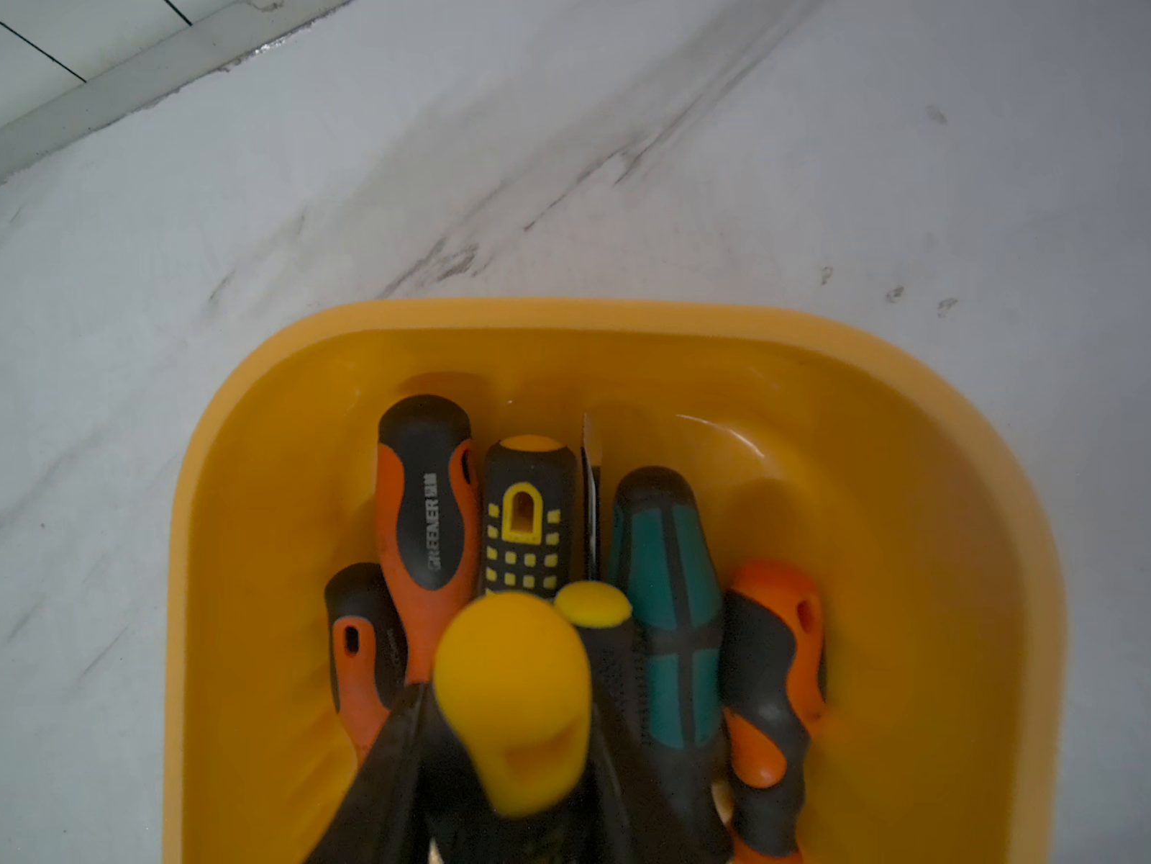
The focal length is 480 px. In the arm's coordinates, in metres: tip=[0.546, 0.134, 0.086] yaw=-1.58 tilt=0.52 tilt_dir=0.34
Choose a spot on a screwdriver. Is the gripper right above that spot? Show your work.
Screwdriver: pixel (429, 484)
Spot straight below the gripper: (507, 708)
Error right in the picture ≈ -0.027 m
Error up in the picture ≈ 0.039 m
Picture right, in the arm's axes = (cos(yaw), sin(yaw)) = (cos(-1.58), sin(-1.58)) = (-0.009, -1.000)
Picture up, in the arm's axes = (-sin(yaw), cos(yaw)) = (1.000, -0.009)
Move = error right × picture right + error up × picture up = -0.027 × (-0.009, -1.000) + 0.039 × (1.000, -0.009) = (0.039, 0.027) m
New position = tip + move = (0.546, 0.134) + (0.039, 0.027) = (0.585, 0.161) m
Distance to move = √(0.039² + 0.027²) = 0.047 m
Lined up (within 0.02 m)? 0.047 ≥ 0.02, so no
